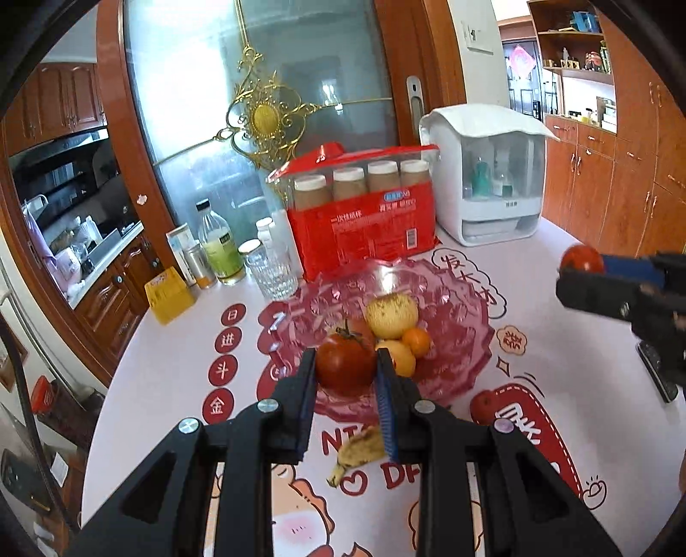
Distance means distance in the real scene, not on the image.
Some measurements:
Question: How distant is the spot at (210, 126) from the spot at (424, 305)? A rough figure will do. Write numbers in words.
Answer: Five hundred ninety-two millimetres

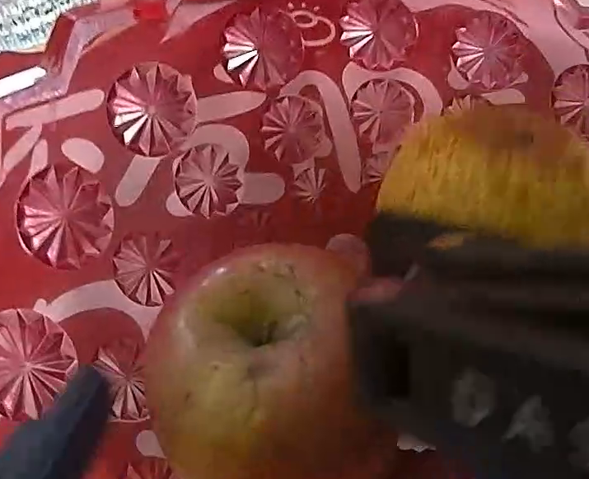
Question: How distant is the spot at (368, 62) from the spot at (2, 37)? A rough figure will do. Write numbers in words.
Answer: One hundred eighty-six millimetres

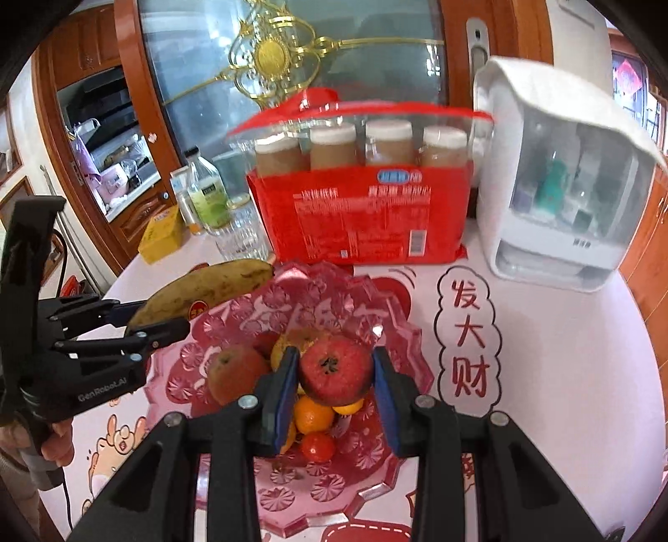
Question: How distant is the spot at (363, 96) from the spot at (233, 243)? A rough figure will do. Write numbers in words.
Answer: Three hundred forty-one millimetres

